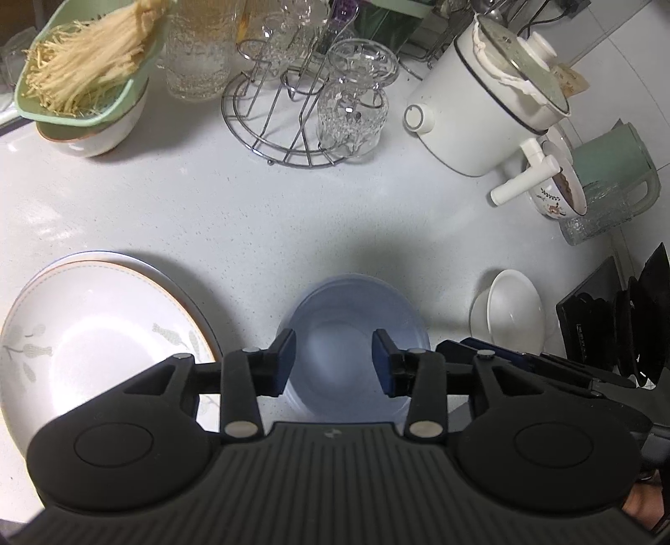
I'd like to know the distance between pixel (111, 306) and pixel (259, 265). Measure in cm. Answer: About 13.2 cm.
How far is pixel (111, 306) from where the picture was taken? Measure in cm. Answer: About 19.5 cm.
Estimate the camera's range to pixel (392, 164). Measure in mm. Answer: About 364 mm.
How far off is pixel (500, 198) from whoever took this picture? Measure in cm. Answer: About 38.3 cm.
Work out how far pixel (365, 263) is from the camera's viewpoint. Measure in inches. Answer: About 12.1 in.
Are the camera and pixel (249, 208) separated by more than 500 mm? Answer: No.
